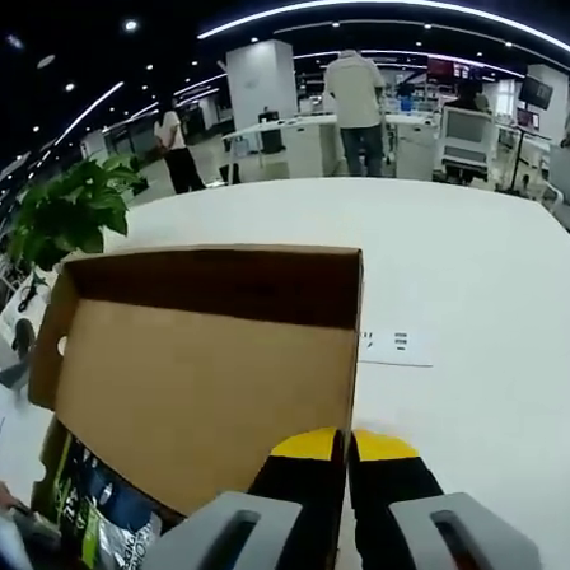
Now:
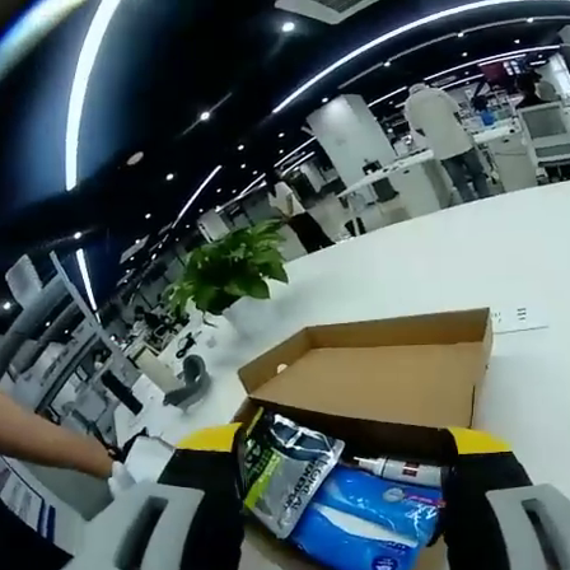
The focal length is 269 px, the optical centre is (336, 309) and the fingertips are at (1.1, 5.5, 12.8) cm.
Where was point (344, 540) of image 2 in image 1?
out of view
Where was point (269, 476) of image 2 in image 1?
[94, 536]
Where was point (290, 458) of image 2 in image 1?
[108, 521]
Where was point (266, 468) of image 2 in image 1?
[88, 524]
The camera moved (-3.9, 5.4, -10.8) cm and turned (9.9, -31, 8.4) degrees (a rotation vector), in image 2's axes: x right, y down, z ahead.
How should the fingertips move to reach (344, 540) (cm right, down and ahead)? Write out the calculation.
Same point in image 1: out of view, so can't triangulate
Depth ~ 16.0 cm
Right of the camera ~ 0.6 cm
Down from the camera ~ 19.0 cm
Offset = (right, down, depth) - fingertips = (0.6, 19.0, 16.0) - (1.1, 5.5, 12.8) = (-0.5, 13.5, 3.2) cm
Between the fingers? no
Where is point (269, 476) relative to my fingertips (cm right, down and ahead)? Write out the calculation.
Same point in image 1: (94, 536)
Lens distortion: too large to triangulate
Depth ~ 24.3 cm
Right of the camera ~ -7.3 cm
Down from the camera ~ 18.1 cm
Offset = (right, down, depth) - fingertips = (-7.3, 18.1, 24.3) - (1.1, 5.5, 12.8) = (-8.4, 12.6, 11.5) cm
Between the fingers? no
